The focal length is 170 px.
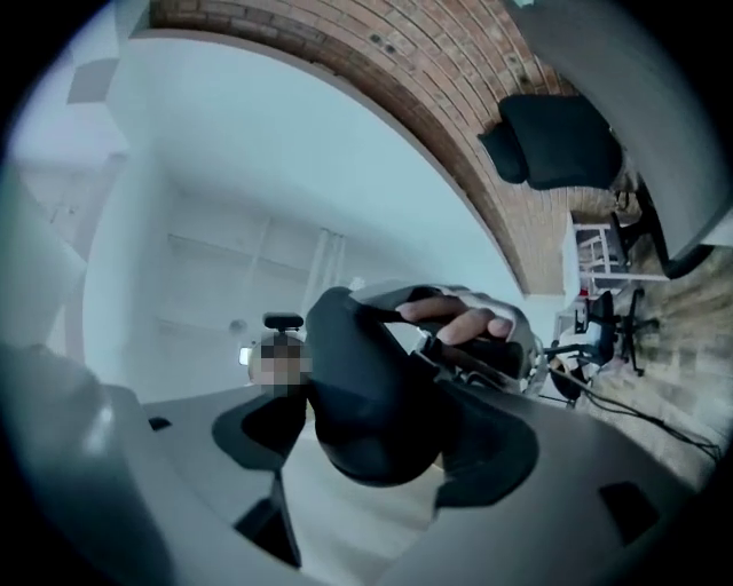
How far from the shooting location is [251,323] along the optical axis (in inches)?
69.05

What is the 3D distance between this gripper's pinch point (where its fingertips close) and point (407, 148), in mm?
981

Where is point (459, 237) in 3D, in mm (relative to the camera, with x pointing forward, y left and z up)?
(1418, -827, 517)

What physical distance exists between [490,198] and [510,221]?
1.156 feet

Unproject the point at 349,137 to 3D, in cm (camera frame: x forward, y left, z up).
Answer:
(67.3, 9.3, 77.1)

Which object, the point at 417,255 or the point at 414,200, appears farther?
the point at 417,255

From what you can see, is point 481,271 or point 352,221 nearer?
point 352,221

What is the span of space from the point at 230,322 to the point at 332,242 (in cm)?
150.2

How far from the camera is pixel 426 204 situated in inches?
43.23

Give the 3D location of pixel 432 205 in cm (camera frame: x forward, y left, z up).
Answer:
(109.3, -44.6, 62.6)

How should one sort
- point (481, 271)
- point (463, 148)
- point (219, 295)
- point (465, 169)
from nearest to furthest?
point (463, 148) → point (465, 169) → point (219, 295) → point (481, 271)

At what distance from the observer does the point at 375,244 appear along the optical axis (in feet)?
6.679

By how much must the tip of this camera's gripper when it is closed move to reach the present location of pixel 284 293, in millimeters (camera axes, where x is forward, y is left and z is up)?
(1859, 1015, 60)

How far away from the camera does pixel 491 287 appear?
2670 millimetres

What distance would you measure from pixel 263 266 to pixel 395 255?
5.453 feet

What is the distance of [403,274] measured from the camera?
304.3cm

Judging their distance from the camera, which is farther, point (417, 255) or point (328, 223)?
point (417, 255)

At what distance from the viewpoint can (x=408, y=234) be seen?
159.6cm

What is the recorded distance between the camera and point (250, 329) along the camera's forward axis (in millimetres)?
1749

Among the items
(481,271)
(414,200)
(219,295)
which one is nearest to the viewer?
(414,200)

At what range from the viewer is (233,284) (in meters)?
1.639

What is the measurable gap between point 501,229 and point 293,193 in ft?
5.997

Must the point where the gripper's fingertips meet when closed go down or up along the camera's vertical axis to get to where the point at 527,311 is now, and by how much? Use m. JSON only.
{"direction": "down", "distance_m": 0.308}

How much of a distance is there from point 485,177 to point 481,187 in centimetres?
8.7

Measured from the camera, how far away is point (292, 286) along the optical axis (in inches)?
79.31

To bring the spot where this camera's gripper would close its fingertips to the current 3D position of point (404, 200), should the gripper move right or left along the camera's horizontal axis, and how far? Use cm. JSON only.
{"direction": "right", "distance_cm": 26.1}

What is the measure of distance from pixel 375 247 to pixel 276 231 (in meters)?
1.212
